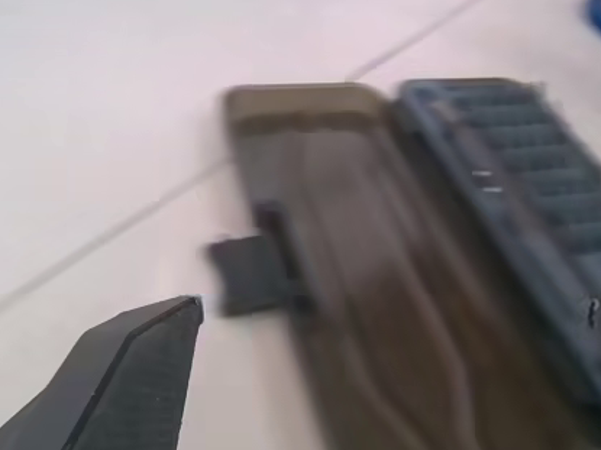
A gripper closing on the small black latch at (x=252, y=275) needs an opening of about 2.2 centimeters.
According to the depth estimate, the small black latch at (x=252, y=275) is 20.4 centimeters from the camera.
